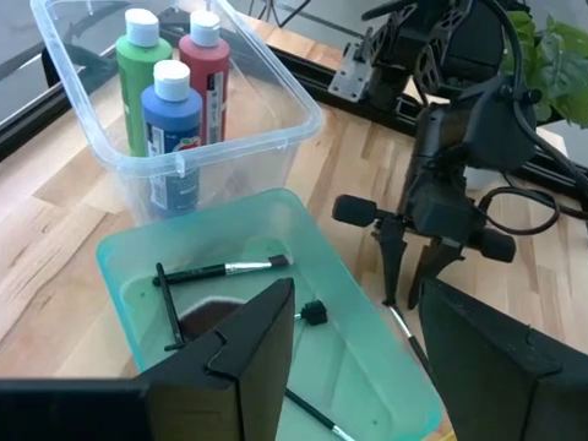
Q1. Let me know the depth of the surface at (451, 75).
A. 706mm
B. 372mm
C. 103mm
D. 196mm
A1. B.

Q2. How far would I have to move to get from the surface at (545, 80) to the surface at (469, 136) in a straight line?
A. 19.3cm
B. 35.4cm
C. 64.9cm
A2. A.

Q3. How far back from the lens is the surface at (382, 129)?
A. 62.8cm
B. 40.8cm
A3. A.

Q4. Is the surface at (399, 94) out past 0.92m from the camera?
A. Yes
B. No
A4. B.

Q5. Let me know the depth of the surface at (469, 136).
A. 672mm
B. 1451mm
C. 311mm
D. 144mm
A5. C.

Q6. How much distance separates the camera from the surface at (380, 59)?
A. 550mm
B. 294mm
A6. A.

